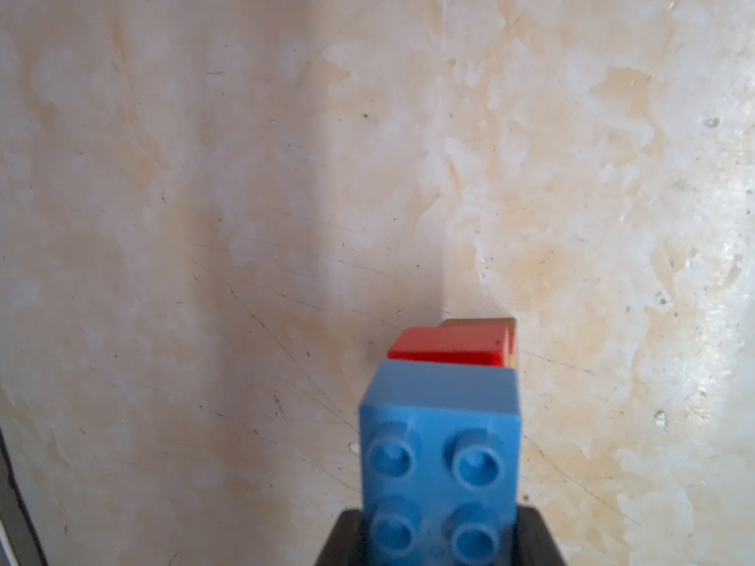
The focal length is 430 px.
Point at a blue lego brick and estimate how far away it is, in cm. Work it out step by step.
Position in the image: (440, 414)
Edges: (366, 518), (515, 518)
Apparent size = 515 - 366 = 149 px
Actual size ≈ 2.8 cm
Depth = focal length · actual size / apparent size = 430 · 2.8 / 149 = 8.1 cm
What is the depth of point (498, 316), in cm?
18.7
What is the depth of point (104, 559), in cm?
27.7
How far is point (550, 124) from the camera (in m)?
0.166
